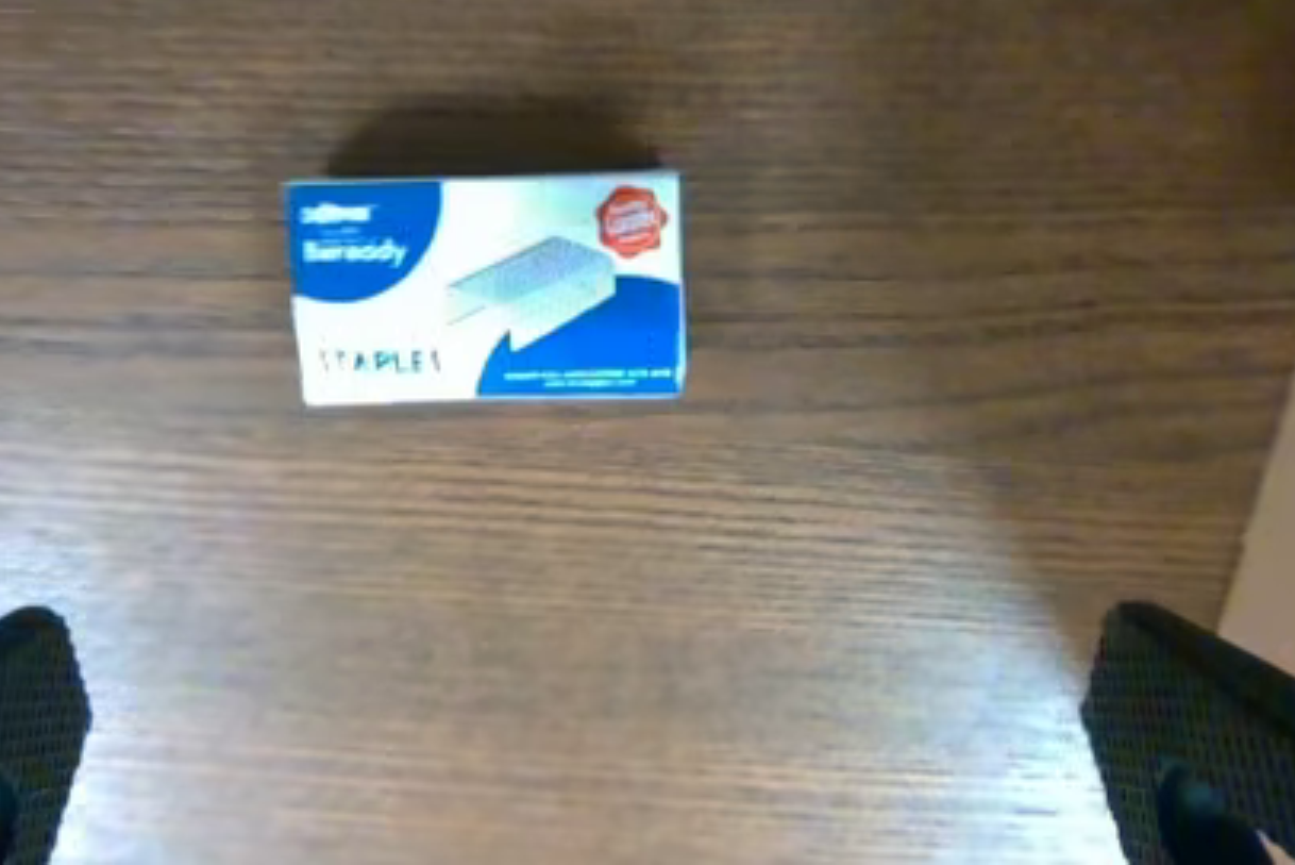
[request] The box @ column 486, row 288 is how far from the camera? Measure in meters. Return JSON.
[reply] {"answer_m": 0.136}
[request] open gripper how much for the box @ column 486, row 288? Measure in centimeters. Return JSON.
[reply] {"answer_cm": 2.9}
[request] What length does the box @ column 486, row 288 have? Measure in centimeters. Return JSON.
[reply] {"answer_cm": 5.1}
